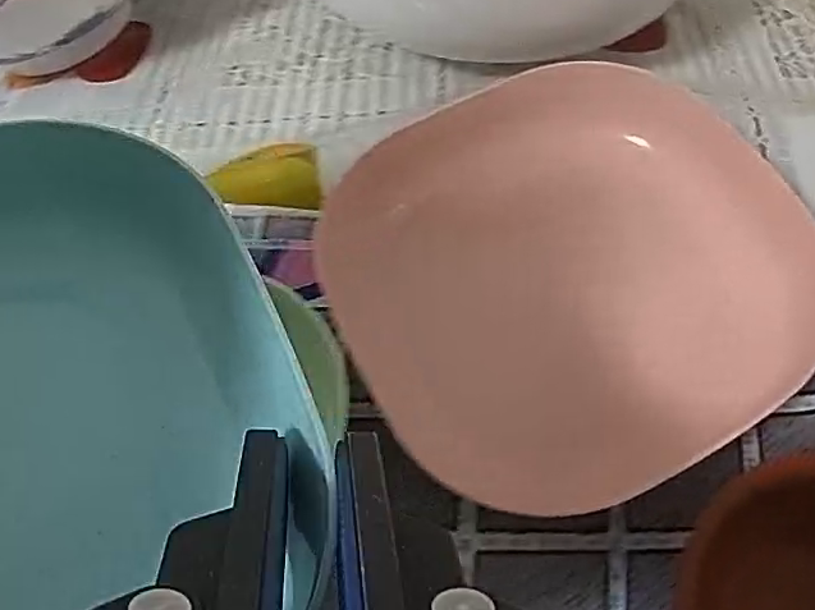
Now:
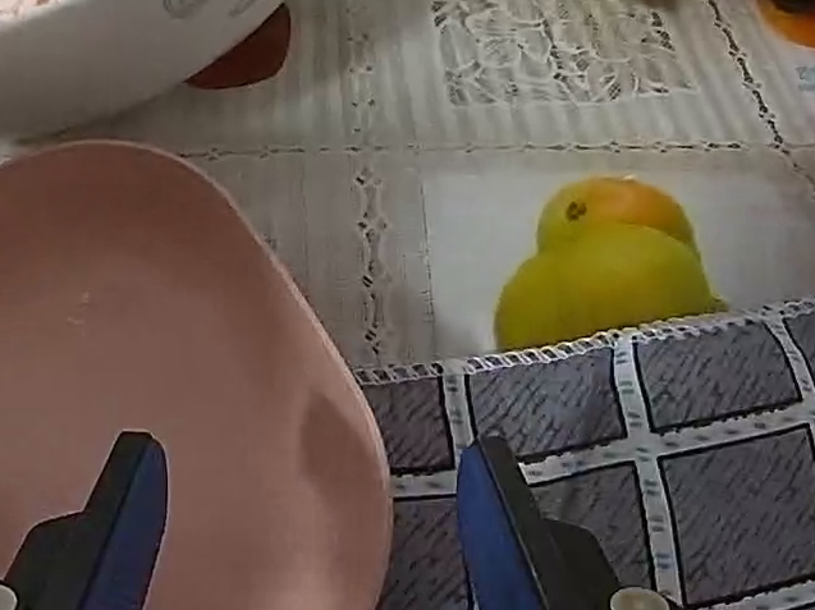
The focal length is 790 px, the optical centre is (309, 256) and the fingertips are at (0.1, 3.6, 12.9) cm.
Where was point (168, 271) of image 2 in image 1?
[669, 150]
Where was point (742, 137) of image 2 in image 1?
out of view
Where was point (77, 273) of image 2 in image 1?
[605, 146]
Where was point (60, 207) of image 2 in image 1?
[591, 102]
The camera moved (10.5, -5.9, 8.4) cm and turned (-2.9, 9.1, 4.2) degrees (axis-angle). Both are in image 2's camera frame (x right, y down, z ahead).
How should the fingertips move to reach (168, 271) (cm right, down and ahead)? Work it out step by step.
Same point in image 1: (669, 150)
Lens distortion: too large to triangulate
Depth ≈ 17.5 cm
Right of the camera = (x − centre x) × depth ÷ focal length = (168 − 309) × 17.5 ÷ 790 = -3.1 cm
Down from the camera = (y − centre y) × depth ÷ focal length = (271 − 256) × 17.5 ÷ 790 = 0.3 cm
Offset = (right, down, depth) − fingertips = (-3.1, 0.3, 17.5) − (0.1, 3.6, 12.9) = (-3.2, -3.3, 4.6) cm
Would the fingertips close on that exact spot? no
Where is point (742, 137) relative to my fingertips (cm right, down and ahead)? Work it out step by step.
Same point in image 1: out of view, so can't triangulate
Depth ≈ 20.3 cm
Right of the camera ≈ 12.6 cm
Down from the camera ≈ -3.5 cm
Offset = (right, down, depth) − fingertips = (12.6, -3.5, 20.3) − (0.1, 3.6, 12.9) = (12.5, -7.1, 7.4) cm
Would the fingertips close on that exact spot? no
